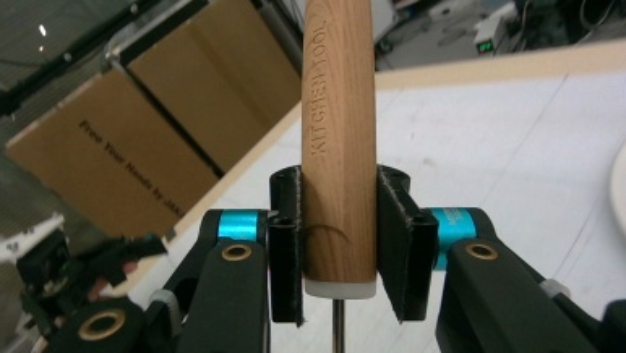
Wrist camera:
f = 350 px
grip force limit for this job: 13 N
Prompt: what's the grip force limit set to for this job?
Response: the grip force limit is 13 N.

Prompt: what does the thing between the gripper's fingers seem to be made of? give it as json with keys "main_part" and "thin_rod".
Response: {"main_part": "wood", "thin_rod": "metal"}

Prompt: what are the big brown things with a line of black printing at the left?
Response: they look like cardboard boxes.

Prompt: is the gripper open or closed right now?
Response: it's closed around the thing it's holding.

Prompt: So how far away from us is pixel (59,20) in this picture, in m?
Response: Approximately 2.25 m.

